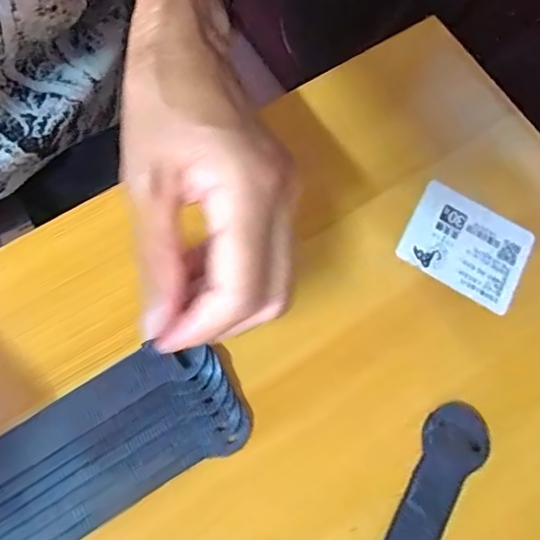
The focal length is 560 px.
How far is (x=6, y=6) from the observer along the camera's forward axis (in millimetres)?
206

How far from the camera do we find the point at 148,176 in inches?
8.14

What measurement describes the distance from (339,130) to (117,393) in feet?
0.59

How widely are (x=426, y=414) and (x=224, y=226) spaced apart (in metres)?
0.15

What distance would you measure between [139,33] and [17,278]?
13.6cm

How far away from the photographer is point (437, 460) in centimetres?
29.4

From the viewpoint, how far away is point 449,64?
13.25 inches

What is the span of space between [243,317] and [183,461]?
88 mm

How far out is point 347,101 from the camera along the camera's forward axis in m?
0.32

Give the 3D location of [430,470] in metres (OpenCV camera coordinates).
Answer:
(0.070, 0.089, 0.293)

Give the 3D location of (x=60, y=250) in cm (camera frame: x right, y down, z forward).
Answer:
(-10.9, -1.1, 28.0)

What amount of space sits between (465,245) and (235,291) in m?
0.16

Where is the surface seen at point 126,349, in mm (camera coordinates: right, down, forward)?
(-70, 36, 269)

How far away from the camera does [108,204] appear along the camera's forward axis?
0.29 meters

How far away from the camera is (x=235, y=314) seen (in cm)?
20.9

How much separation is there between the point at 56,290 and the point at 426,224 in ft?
0.64

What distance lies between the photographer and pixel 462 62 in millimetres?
340

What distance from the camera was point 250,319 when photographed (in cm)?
21.4
